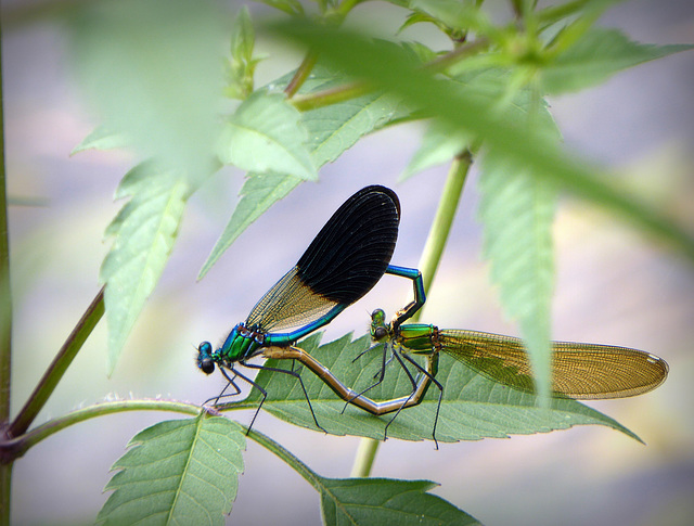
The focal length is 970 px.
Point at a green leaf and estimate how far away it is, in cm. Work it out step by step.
Pixel: (416, 422)
Edge pixels: (257, 380), (638, 438)
Size in pixels = √((638 - 257)² + (438 - 380)²) = 385 px
Actual size ≈ 5.6 cm
Depth = focal length × actual size / size in pixels = 970 × 5.6 / 385 = 14.1 cm
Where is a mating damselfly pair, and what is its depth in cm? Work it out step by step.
Pixel: (354, 277)
Edge pixels: (262, 296), (663, 381)
Size in pixels = √((663 - 262)² + (381 - 296)²) = 410 px
Actual size ≈ 5.9 cm
Depth = focal length × actual size / size in pixels = 970 × 5.9 / 410 = 14.0 cm
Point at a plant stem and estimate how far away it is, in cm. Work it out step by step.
Pixel: (426, 273)
Edge pixels: (358, 475), (465, 153)
Size in pixels = √((465 - 358)² + (475 - 153)²) = 339 px
Actual size ≈ 5.2 cm
Depth = focal length × actual size / size in pixels = 970 × 5.2 / 339 = 14.9 cm
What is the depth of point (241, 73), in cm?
12.7
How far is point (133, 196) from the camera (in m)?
0.113
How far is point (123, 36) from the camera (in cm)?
7.5
